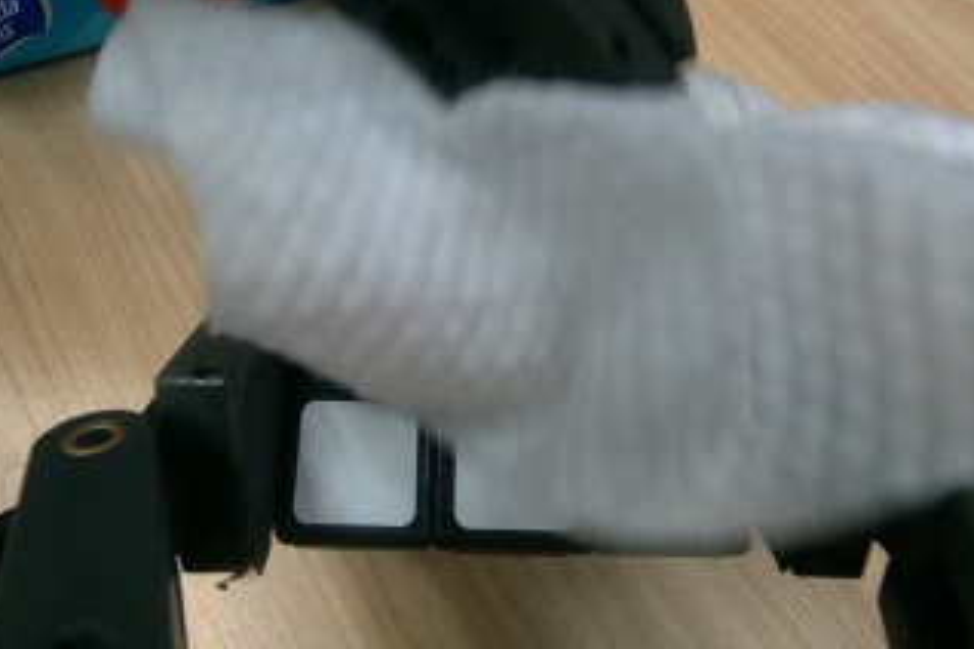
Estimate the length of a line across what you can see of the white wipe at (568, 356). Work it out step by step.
True size: about 4.9 cm
Edge pixels: (542, 524), (612, 88)
Size in pixels = sqrt((612 - 542)^2 + (524 - 88)^2) = 442 px
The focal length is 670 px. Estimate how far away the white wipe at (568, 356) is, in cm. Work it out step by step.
Depth = focal length * true size / size in pixels = 670 * 4.9 / 442 = 7.4 cm
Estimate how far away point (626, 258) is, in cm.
7.2
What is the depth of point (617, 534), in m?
0.07
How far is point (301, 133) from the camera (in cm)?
7.0
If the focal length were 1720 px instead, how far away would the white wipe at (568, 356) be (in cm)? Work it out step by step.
Depth = focal length * true size / size in pixels = 1720 * 4.9 / 442 = 19.1 cm
